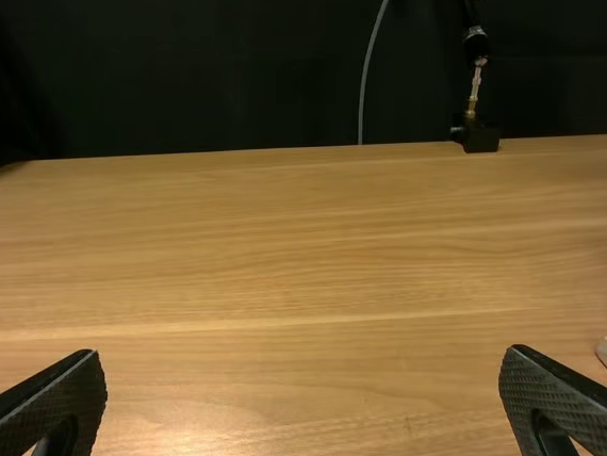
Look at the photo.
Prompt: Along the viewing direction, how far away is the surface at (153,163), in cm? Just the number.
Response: 57.7

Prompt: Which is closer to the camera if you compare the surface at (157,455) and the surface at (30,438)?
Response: surface at (30,438)

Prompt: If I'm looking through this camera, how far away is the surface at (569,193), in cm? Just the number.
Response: 47.3

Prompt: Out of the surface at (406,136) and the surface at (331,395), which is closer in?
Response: surface at (331,395)

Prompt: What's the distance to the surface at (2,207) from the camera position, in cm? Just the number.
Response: 47.9

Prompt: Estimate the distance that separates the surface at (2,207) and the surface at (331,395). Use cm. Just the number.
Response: 45.1

